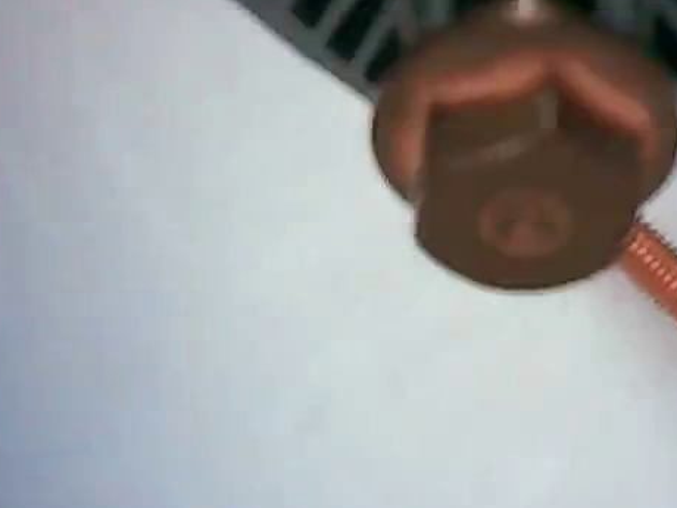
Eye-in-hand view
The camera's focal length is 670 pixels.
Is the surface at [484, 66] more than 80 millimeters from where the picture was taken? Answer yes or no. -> no
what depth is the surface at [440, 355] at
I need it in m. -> 0.246
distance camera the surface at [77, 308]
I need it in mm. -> 253
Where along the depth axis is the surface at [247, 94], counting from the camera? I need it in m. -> 0.233
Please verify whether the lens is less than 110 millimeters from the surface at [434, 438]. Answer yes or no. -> no
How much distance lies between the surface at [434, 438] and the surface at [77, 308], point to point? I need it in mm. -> 143
